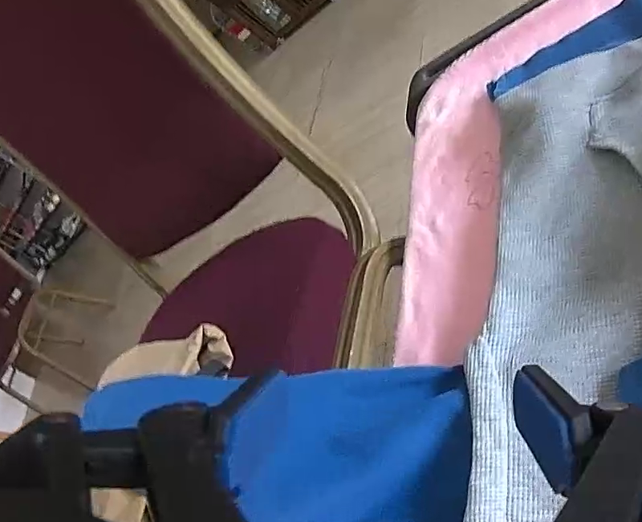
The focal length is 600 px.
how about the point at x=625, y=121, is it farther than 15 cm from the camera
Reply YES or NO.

YES

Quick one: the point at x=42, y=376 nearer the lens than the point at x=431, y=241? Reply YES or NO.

NO

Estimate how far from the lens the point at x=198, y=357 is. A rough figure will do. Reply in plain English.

Around 51 cm.

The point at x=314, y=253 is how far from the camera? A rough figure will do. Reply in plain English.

54 cm, roughly.

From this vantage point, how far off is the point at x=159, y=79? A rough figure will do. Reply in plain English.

Somewhere near 56 cm.

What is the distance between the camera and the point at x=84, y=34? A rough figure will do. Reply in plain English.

It's 55 cm away.

